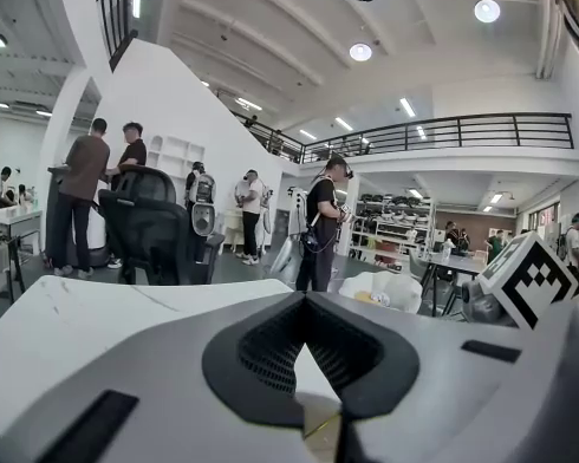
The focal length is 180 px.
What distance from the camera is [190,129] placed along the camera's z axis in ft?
8.589

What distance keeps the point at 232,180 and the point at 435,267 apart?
3.487 m

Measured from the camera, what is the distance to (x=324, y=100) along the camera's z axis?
528.0cm

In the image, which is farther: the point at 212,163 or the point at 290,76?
the point at 290,76

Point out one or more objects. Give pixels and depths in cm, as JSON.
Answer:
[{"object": "black office chair", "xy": [158, 237], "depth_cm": 72.3}]

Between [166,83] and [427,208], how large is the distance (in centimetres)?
565.7

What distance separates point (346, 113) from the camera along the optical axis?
5570 millimetres

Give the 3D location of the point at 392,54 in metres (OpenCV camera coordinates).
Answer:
(2.871, -4.915, 3.079)

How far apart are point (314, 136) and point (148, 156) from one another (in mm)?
7309

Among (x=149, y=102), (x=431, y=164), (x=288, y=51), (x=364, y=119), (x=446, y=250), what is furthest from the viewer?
(x=364, y=119)

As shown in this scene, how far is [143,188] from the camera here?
62.3cm

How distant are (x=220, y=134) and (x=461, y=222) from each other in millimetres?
8721

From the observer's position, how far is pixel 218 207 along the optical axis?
3.219 metres

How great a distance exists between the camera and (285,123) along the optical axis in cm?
700.7

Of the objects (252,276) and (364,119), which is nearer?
(252,276)

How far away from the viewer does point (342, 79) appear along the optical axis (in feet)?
14.865

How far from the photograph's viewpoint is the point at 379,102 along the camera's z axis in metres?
4.456

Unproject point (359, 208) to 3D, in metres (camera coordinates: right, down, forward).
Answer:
(1.896, -0.600, 4.556)
